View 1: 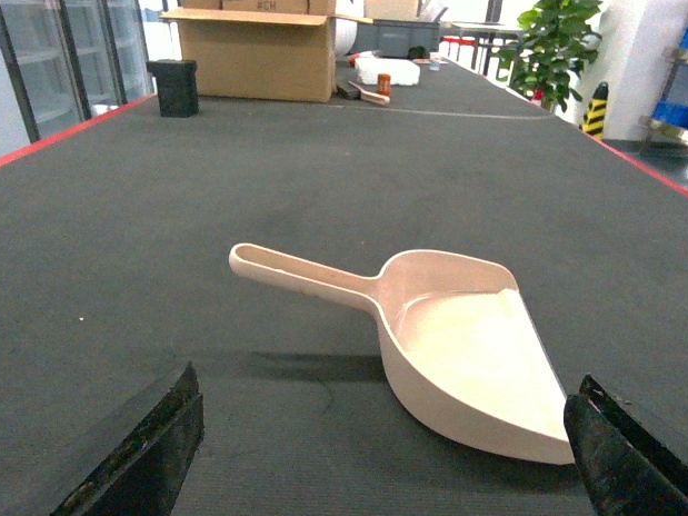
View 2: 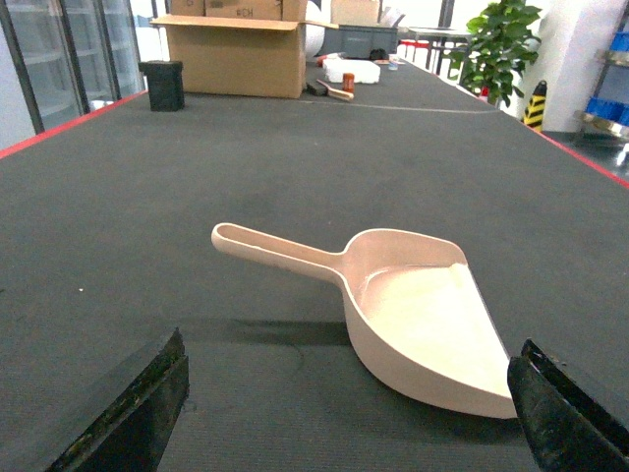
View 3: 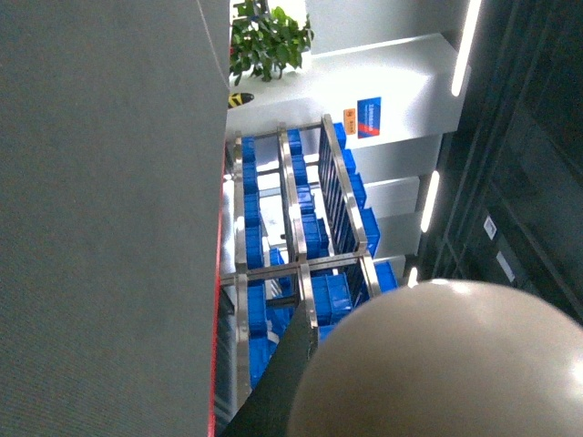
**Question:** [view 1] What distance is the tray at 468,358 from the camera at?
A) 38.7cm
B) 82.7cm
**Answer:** A

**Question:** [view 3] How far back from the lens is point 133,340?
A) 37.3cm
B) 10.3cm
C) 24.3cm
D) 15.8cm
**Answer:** A

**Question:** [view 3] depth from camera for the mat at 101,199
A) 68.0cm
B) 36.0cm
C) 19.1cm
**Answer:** B

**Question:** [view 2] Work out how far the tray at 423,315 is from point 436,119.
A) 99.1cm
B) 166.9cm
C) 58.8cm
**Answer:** A

